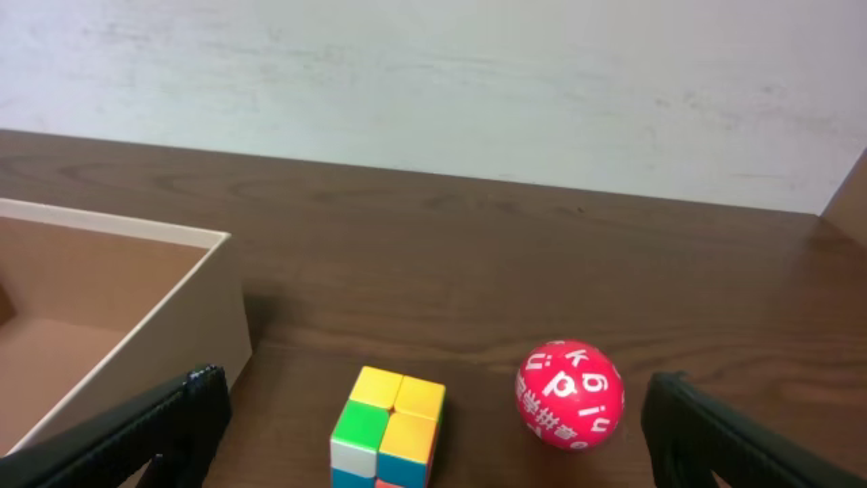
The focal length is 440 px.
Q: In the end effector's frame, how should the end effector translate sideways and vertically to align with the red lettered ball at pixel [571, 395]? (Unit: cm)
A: Move the gripper 7.7 centimetres to the right and 10.5 centimetres down.
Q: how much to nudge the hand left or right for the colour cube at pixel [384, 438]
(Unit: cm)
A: Something like 2.2 centimetres to the left.
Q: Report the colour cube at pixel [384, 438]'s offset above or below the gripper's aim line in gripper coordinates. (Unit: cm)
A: For the arm to point straight at the colour cube at pixel [384, 438], its up/down shift in the gripper's frame is 10.4 centimetres down.
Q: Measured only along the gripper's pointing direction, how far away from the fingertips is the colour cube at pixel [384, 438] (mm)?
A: Roughly 82 millimetres ahead of the tips.
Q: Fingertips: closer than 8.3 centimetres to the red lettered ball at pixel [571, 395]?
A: no
